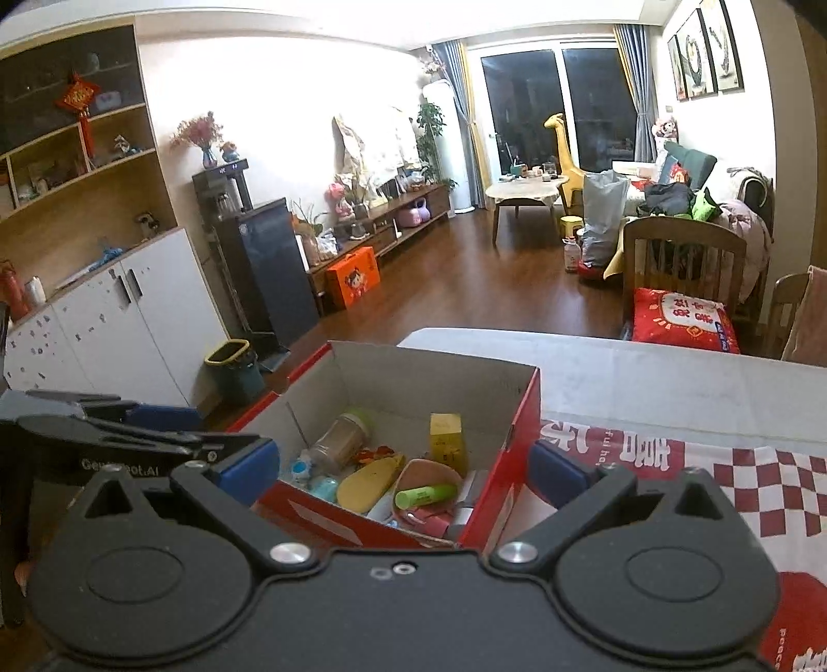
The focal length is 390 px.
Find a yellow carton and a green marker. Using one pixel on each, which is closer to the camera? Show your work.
Yellow carton: pixel (446, 425), depth ~ 37.6 cm
Green marker: pixel (423, 495), depth ~ 34.1 cm
Comparison: 34.1 < 37.6
Closer to the camera: green marker
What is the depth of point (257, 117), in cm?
219.5
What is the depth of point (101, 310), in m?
1.320
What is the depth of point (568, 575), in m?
0.048
